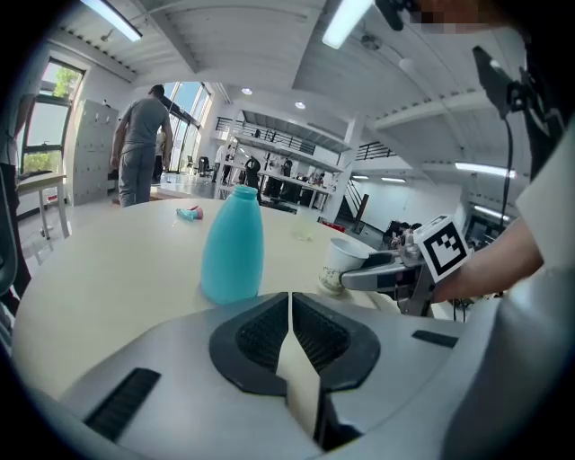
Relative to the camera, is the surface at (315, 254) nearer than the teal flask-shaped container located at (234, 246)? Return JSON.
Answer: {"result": false}
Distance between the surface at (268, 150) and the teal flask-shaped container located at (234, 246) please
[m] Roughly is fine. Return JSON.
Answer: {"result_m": 2.53}
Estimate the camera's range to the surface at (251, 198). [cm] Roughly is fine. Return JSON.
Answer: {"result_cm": 14}
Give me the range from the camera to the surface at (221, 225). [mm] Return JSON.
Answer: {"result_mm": 131}
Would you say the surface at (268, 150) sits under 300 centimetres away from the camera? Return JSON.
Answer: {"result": true}
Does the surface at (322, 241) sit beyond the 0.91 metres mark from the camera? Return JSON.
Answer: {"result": false}
